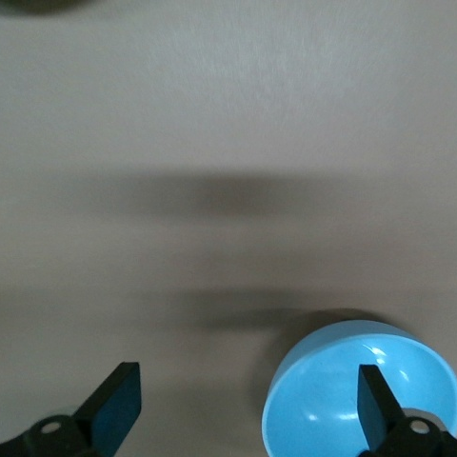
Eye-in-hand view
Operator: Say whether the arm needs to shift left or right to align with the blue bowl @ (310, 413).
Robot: right
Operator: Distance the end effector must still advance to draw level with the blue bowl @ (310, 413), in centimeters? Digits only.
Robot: 11.6
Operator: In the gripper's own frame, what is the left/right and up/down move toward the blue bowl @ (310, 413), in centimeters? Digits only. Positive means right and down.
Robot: [3.9, 9.0]
